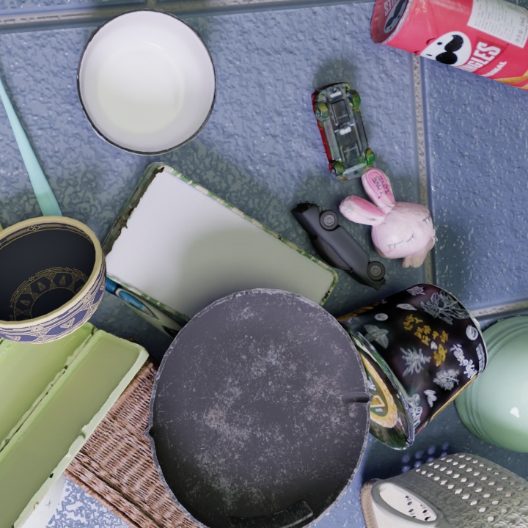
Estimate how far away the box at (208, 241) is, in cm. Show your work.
Edge pixels: (138, 185), (325, 301)
Actual size ≈ 20.4 cm
Apparent size = √((325 − 138)² + (301 − 185)²) = 220 px
Focal length ≈ 670 px
Depth = focal length × actual size / apparent size = 670 × 20.4 / 220 = 62.1 cm
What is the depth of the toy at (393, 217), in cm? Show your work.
Edge pixels: (345, 197), (424, 261)
Actual size ≈ 9.8 cm
Apparent size = √((424 − 345)² + (261 − 197)²) = 102 px
Depth = focal length × actual size / apparent size = 670 × 9.8 / 102 = 64.4 cm
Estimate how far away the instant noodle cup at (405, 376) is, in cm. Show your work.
Edge pixels: (370, 305), (410, 446)
Actual size ≈ 13.9 cm
Apparent size = √((410 − 370)² + (446 − 305)²) = 147 px
Depth = focal length × actual size / apparent size = 670 × 13.9 / 147 = 63.4 cm
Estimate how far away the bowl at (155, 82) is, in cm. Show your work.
Edge pixels: (147, 10), (147, 155)
Actual size ≈ 12.3 cm
Apparent size = 155 − 10 = 145 px
Depth = focal length × actual size / apparent size = 670 × 12.3 / 145 = 56.8 cm
